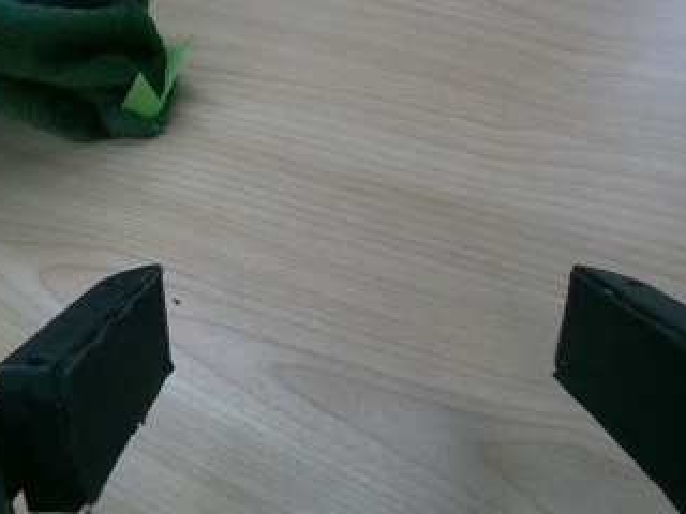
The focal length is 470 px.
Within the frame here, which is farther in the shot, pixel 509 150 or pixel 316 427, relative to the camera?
pixel 509 150

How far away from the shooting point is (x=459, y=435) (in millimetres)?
123

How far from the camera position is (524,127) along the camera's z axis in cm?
19.2

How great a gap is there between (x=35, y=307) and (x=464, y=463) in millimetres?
136

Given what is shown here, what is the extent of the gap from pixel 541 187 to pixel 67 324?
0.160m

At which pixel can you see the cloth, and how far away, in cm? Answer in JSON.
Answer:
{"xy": [28, 54], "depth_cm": 14.9}

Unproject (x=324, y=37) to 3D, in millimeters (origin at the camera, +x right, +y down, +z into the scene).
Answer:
(-9, -109, 230)

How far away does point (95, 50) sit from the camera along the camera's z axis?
0.161 m

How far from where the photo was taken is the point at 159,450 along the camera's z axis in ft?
0.394

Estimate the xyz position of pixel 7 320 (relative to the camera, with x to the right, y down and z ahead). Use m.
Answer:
(-0.106, 0.020, 0.141)

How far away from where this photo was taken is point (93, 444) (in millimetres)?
61

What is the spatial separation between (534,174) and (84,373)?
16.4 cm

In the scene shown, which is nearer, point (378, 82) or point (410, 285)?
point (410, 285)

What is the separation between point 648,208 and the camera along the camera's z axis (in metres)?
0.167

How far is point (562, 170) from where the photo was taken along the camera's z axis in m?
0.178

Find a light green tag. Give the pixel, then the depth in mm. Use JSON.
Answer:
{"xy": [148, 91], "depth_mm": 175}

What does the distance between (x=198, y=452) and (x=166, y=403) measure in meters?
0.017

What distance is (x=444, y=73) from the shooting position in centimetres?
21.2

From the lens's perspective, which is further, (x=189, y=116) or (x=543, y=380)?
(x=189, y=116)
